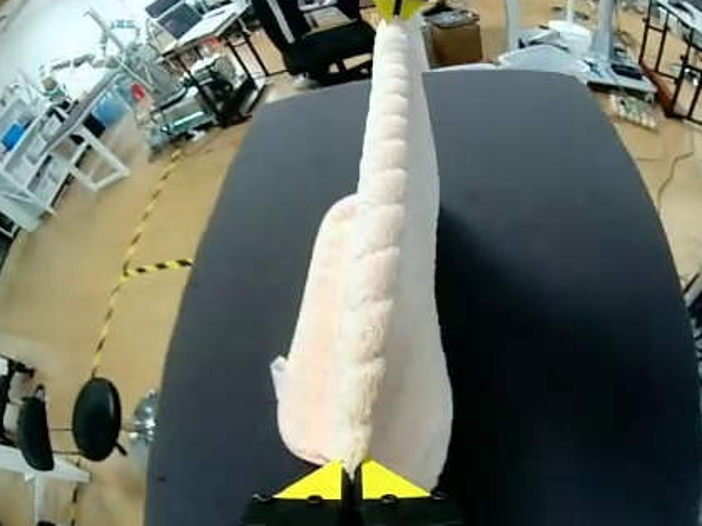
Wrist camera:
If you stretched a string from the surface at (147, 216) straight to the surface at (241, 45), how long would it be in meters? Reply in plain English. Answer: The distance is about 1.976 metres.
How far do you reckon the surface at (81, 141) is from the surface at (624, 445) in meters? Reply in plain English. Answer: Approximately 4.539 metres.
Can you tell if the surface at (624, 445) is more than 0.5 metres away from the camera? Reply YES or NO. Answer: NO
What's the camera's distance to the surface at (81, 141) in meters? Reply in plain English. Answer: 2.947 metres.
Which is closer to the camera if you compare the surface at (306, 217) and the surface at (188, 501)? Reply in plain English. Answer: the surface at (188, 501)
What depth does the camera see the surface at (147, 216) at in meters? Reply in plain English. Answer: Around 1.874 metres.
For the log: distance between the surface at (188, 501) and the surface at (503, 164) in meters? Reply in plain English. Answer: Best guess: 0.593 metres.
